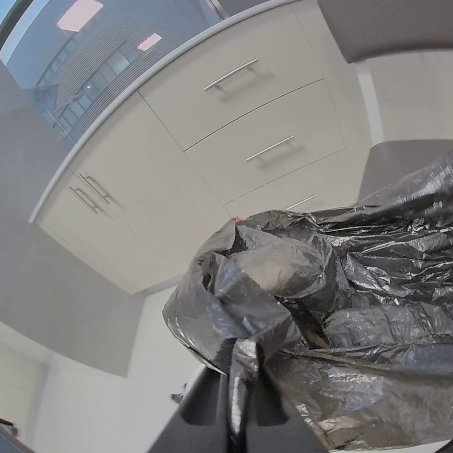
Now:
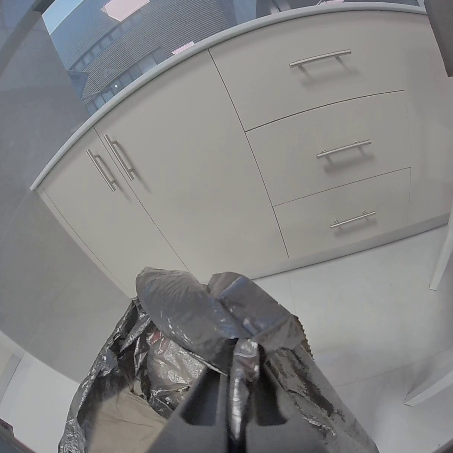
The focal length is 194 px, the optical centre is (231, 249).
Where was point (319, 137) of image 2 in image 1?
[247, 142]
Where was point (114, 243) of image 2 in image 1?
[108, 252]
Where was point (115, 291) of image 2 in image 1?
[118, 291]
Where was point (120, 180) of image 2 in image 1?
[100, 204]
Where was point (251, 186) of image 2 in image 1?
[201, 192]
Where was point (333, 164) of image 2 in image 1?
[266, 161]
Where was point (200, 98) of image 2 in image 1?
[142, 132]
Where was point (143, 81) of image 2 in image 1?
[95, 127]
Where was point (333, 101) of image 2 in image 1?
[252, 108]
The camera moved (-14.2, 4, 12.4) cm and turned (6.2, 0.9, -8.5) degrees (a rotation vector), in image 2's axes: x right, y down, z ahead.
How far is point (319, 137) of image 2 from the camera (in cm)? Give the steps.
Match in image 1: (247, 142)
Lens distortion: too large to triangulate
Estimated depth ≈ 42.0 cm
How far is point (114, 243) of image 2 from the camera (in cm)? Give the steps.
Match in image 1: (108, 252)
Lens distortion: too large to triangulate
Estimated depth ≈ 68.4 cm
